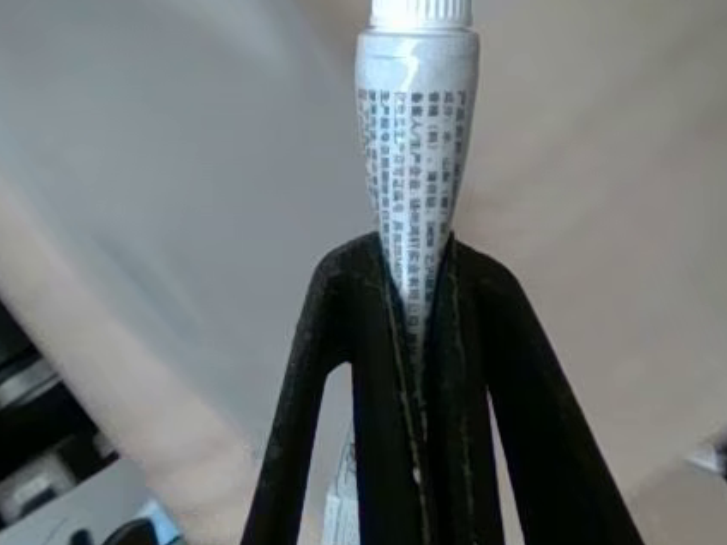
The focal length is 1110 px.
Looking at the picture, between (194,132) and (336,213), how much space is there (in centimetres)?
4.3

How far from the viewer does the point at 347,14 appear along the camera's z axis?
0.289 m

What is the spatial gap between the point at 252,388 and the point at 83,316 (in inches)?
1.98

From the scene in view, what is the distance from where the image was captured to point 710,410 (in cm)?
29.6

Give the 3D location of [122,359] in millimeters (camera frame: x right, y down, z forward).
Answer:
(-66, 23, 295)

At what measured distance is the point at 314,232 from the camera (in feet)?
0.959

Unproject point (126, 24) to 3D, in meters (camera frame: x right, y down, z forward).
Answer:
(-0.064, -0.066, 0.291)

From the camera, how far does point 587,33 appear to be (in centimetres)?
28.4

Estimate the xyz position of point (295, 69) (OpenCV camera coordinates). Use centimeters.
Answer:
(-1.9, -5.3, 29.0)

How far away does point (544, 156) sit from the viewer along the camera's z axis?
0.287 m

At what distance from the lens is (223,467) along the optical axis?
29.7 centimetres

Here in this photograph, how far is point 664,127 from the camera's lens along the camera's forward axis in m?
0.284

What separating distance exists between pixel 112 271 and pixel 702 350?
158mm

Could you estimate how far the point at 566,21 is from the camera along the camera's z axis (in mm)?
284

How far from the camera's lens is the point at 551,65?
0.285 meters
